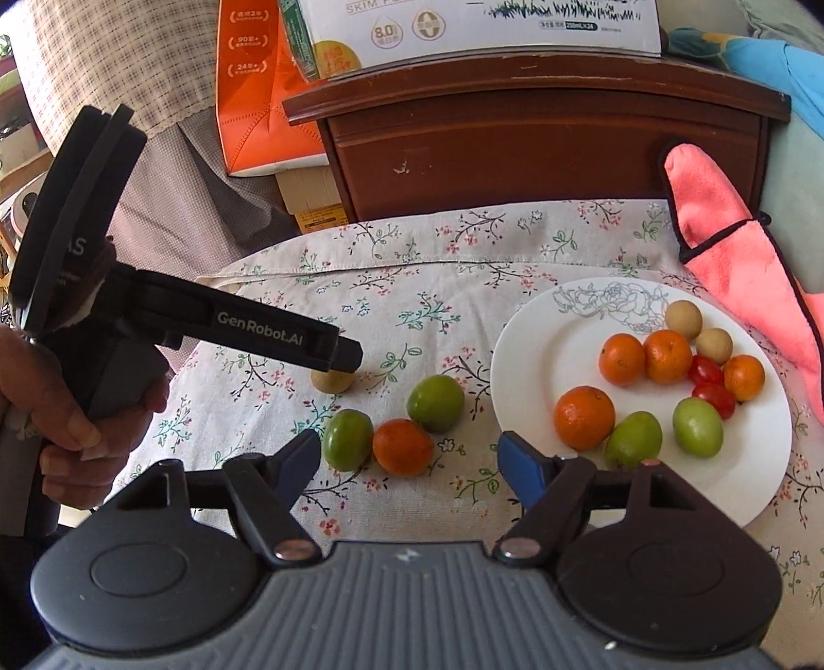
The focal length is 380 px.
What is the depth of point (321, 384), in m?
0.244
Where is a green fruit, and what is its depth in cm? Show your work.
Pixel: (347, 436)
Opposite edges: (340, 471), (354, 410)
Size in pixels = √((354 - 340)² + (471 - 410)²) = 63 px
True size ≈ 3.4 cm
Distance from the camera = focal length × true size / size in pixels = 380 × 3.4 / 63 = 20.5 cm
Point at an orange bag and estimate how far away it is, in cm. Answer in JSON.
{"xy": [258, 73], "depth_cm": 39.1}
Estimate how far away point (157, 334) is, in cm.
12.1
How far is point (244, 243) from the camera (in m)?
0.530
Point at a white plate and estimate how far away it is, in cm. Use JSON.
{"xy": [547, 350], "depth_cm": 23.0}
